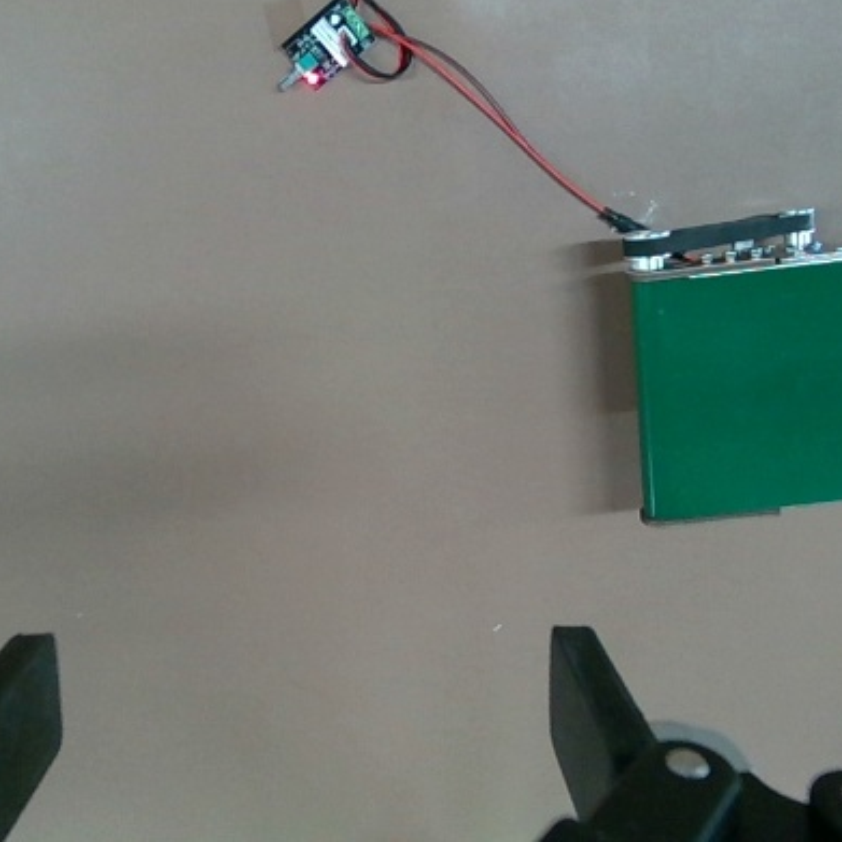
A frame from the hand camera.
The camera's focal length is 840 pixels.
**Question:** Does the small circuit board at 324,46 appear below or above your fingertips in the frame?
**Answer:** above

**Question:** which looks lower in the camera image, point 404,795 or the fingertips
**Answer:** point 404,795

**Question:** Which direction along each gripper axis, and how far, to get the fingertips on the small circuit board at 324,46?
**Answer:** 1.4 centimeters to the left; 20.8 centimeters up; 36.5 centimeters forward

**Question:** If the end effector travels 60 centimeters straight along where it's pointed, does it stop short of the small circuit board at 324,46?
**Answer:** no

